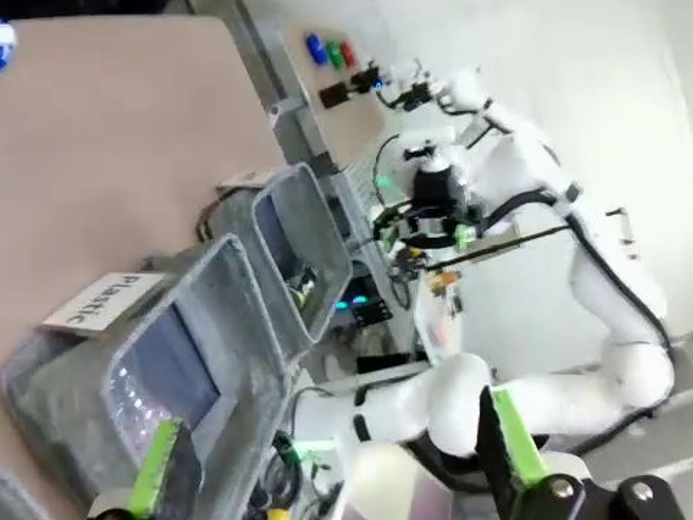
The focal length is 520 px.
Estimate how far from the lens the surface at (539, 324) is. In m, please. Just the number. 3.469
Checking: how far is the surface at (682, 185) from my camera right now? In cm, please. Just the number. 284.1
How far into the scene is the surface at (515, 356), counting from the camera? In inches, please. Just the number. 142.7
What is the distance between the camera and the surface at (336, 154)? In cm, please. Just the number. 191.3
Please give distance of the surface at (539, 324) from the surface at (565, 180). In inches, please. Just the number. 115.2
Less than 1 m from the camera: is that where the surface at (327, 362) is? no
